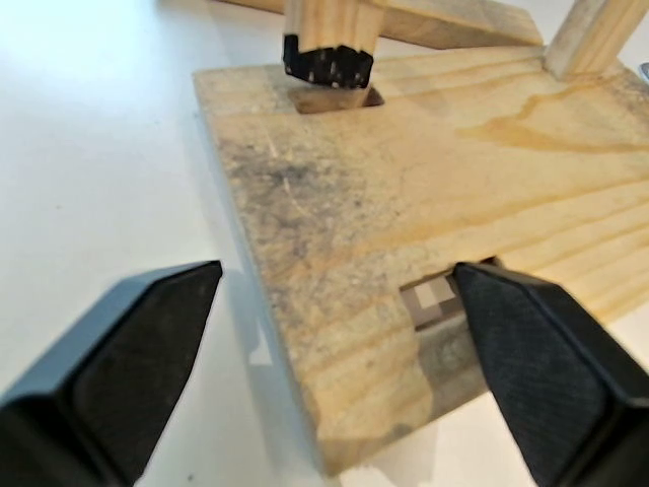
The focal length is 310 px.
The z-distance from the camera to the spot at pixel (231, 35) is 183 millimetres.
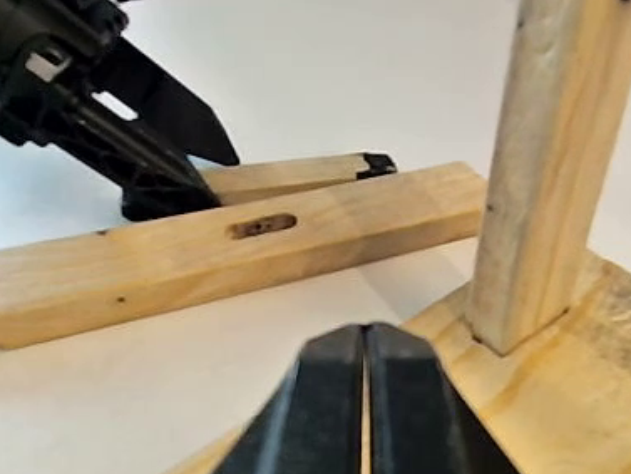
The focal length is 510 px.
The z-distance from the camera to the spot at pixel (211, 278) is 208 millimetres.
